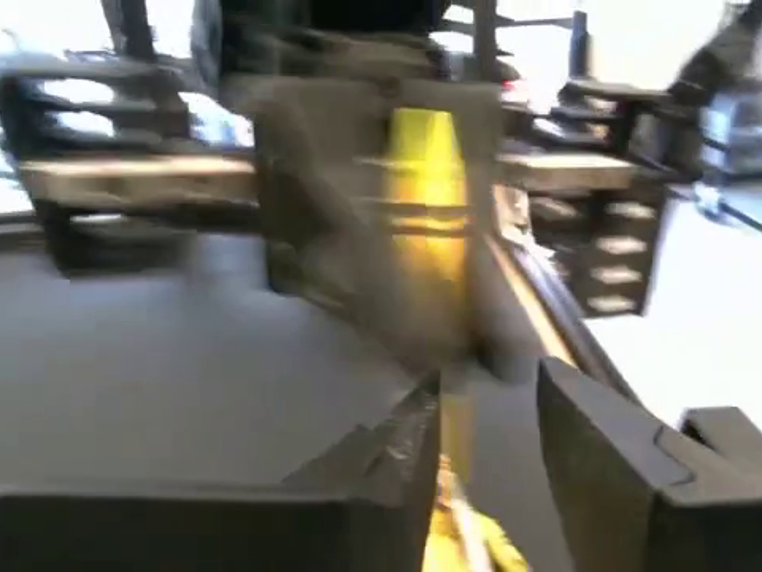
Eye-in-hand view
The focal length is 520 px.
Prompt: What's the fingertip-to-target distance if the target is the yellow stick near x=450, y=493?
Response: It measures 0.164m.

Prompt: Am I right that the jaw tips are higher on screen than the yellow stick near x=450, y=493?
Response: Yes.

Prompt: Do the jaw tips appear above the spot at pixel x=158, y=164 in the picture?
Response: No.

